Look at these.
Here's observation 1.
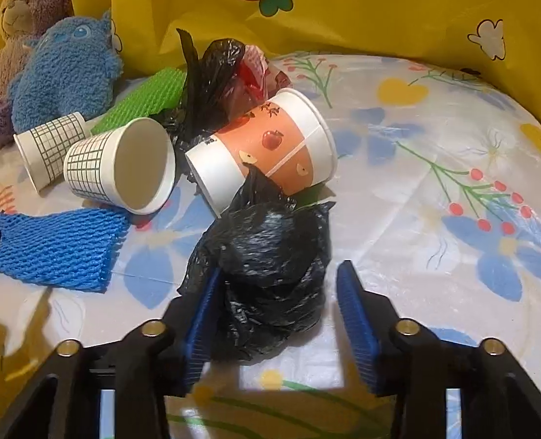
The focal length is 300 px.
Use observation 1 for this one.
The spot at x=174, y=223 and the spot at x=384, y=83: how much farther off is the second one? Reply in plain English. Relative to the camera, the spot at x=384, y=83 is deeper than the spot at x=174, y=223 by 4 inches.
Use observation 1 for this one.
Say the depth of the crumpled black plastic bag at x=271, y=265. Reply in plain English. Along the camera's viewing axis, the crumpled black plastic bag at x=271, y=265 is 4 inches out.
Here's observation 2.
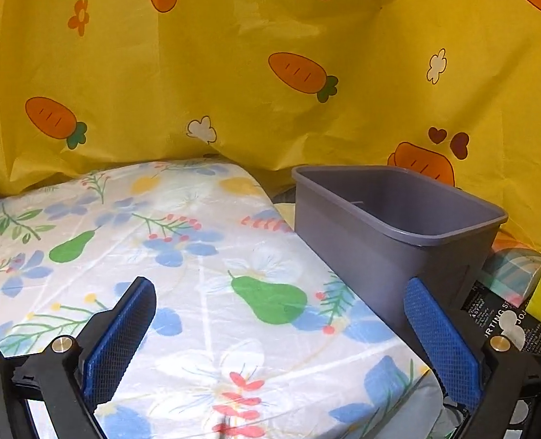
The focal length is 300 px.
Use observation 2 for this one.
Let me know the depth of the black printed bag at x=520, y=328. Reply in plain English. The black printed bag at x=520, y=328 has a depth from the camera of 12 inches.
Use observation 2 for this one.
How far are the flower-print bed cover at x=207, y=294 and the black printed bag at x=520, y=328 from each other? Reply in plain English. A string stretched from the flower-print bed cover at x=207, y=294 to the black printed bag at x=520, y=328 would measure 17 inches.
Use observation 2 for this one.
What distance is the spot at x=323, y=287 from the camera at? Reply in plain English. The estimated depth of the spot at x=323, y=287 from the camera is 12 inches.
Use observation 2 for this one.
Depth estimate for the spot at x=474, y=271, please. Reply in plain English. From where the picture was taken, the spot at x=474, y=271 is about 13 inches away.
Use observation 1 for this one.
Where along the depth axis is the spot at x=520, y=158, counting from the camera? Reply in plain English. From the lens, the spot at x=520, y=158 is about 8 inches away.
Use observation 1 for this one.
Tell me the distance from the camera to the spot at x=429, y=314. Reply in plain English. The camera sees the spot at x=429, y=314 at a depth of 6 inches.
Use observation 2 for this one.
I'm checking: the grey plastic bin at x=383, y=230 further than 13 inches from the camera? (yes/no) No
